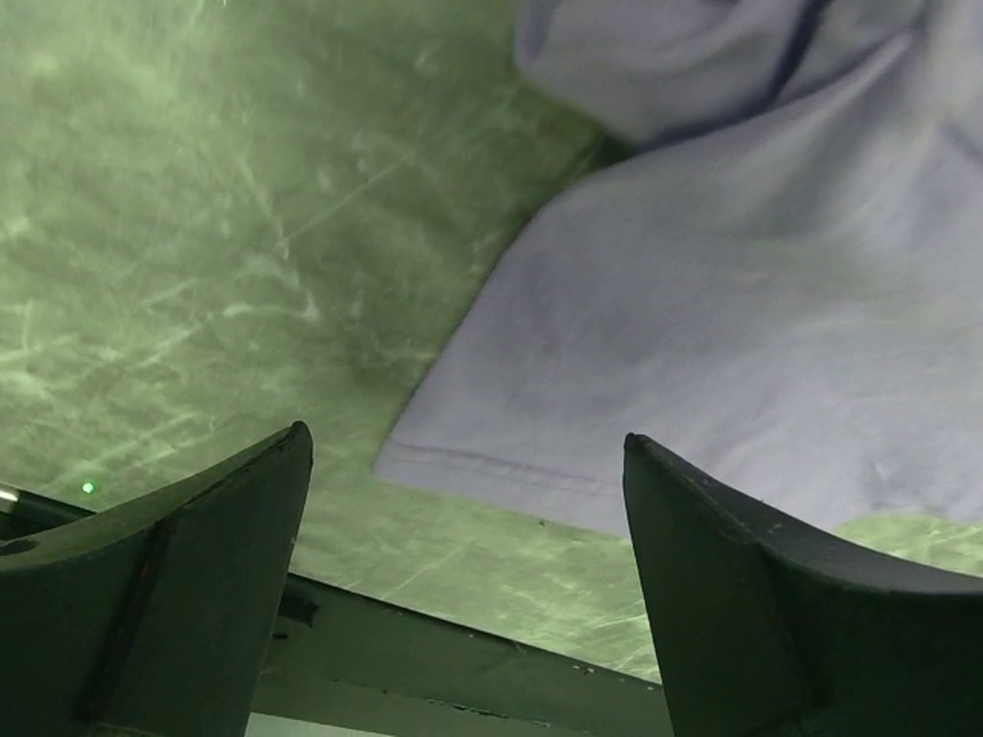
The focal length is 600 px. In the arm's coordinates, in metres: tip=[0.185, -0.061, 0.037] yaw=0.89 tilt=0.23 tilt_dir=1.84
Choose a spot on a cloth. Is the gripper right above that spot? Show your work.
Cloth: at (753, 295)
Spot straight below the gripper: (455, 362)
Error right in the image ≈ 0.084 m
Error up in the image ≈ 0.019 m
Image right, in the arm's axes = (cos(yaw), sin(yaw)) = (cos(0.89), sin(0.89)) = (0.629, 0.777)
Image up, in the arm's axes = (-sin(yaw), cos(yaw)) = (-0.777, 0.629)
Move = error right × image right + error up × image up = 0.084 × (0.629, 0.777) + 0.019 × (-0.777, 0.629) = (0.038, 0.077) m
Target = tip + move = (0.185, -0.061) + (0.038, 0.077) = (0.223, 0.016) m
Length of the move = √(0.038² + 0.077²) = 0.086 m
Lined up (within 0.02 m)? 0.086 ≥ 0.02, so no
